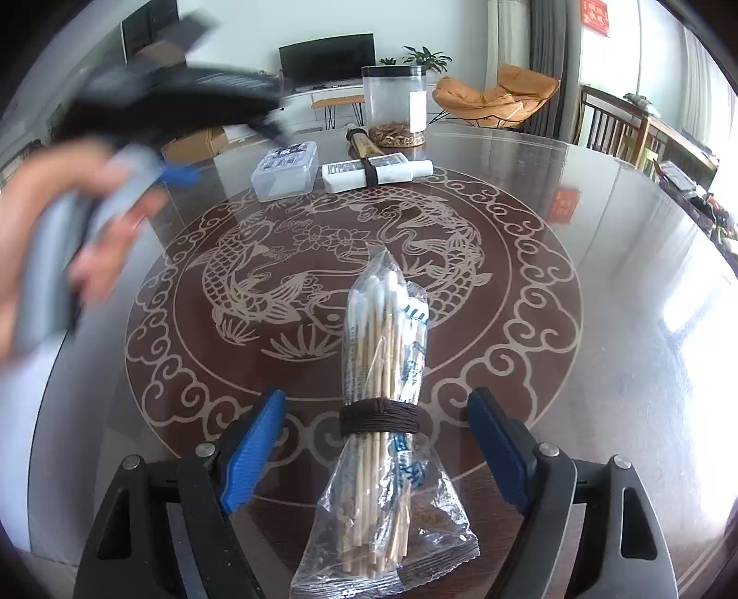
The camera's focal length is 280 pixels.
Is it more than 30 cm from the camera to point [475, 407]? no
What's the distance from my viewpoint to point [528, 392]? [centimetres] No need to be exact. 12 cm
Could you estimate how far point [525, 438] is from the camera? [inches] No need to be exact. 3 in
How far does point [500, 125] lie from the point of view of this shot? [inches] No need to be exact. 55 in
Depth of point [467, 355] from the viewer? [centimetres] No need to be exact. 14 cm
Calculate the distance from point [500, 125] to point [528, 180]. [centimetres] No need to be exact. 170 cm
